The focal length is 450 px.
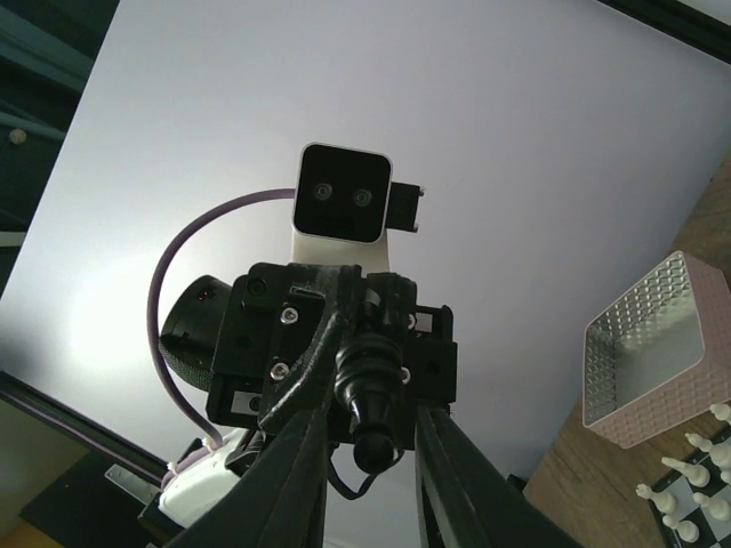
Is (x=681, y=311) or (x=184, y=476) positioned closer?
(x=184, y=476)

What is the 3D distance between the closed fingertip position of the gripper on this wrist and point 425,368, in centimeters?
10.0

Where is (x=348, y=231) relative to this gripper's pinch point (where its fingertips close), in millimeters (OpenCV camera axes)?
(-8, -54, 108)

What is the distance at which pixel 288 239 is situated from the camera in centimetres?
73.2

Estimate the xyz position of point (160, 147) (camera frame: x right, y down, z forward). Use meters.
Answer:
(-0.347, -0.215, 0.756)

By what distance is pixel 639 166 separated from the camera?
0.678 m

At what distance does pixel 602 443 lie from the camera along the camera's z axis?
542 mm

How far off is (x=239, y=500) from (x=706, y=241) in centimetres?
66.4

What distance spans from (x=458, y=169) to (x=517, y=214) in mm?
117

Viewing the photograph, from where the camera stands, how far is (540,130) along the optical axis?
69.0 centimetres

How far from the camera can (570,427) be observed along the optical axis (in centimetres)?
62.8

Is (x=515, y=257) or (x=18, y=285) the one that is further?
(x=18, y=285)

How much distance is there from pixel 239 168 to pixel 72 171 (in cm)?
30.7

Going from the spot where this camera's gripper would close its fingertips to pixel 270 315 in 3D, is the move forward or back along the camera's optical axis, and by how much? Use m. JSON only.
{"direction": "forward", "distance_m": 0.094}

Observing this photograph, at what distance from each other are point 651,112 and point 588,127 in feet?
0.308

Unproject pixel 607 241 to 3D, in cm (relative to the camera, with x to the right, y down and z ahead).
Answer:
(37.9, -5.0, 68.9)

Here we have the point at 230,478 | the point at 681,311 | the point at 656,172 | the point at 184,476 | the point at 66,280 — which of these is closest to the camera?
the point at 230,478

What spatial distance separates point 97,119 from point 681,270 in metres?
0.908

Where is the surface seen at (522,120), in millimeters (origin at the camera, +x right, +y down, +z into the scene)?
(248, -239, 692)

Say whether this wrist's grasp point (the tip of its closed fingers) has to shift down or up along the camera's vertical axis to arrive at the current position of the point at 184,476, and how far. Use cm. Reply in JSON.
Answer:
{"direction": "down", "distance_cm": 15.6}

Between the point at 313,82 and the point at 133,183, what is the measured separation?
0.356 m

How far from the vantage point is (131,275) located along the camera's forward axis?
0.778 m

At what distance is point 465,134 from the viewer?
0.702m

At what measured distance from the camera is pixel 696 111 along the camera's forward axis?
0.665m

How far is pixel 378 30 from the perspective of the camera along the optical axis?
70.4 centimetres

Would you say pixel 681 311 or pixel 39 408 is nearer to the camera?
pixel 681 311

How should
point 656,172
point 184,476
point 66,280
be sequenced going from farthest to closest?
point 66,280
point 656,172
point 184,476
